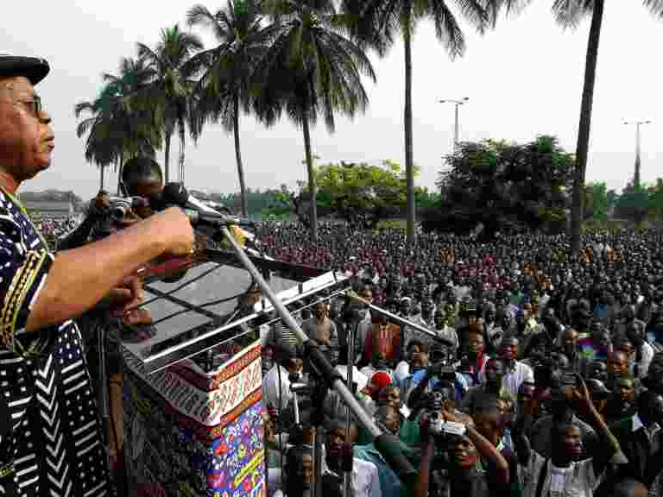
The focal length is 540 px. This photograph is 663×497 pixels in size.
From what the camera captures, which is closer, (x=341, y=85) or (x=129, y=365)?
(x=129, y=365)

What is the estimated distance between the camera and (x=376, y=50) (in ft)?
70.1

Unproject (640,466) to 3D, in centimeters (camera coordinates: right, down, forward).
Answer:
(221, 157, 392)

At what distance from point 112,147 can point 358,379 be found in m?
50.5

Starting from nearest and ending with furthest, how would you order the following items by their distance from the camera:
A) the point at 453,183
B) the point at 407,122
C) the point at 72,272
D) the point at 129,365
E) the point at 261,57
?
the point at 72,272, the point at 129,365, the point at 407,122, the point at 261,57, the point at 453,183

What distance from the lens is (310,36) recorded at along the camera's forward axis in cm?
2192

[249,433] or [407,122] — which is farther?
[407,122]

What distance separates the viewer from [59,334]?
1220mm

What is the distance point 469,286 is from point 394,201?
3293 cm

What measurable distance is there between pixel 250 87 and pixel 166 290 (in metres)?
23.3

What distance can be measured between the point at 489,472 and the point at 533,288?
8.82 m

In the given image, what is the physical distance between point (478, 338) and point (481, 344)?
0.07 m

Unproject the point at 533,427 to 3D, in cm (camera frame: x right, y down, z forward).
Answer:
(154, 136, 414)

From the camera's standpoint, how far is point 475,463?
341 cm

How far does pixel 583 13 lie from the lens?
16339mm

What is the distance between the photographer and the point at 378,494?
374cm

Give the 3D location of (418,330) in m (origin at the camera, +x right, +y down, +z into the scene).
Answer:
(0.31, 0.29, 1.91)

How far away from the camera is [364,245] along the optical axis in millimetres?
22813

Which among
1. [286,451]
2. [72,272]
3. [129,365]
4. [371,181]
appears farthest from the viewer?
[371,181]

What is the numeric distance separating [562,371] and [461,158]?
28060 mm

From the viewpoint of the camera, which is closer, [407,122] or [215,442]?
[215,442]

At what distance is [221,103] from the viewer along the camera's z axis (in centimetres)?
2866

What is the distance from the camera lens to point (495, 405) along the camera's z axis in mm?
4307
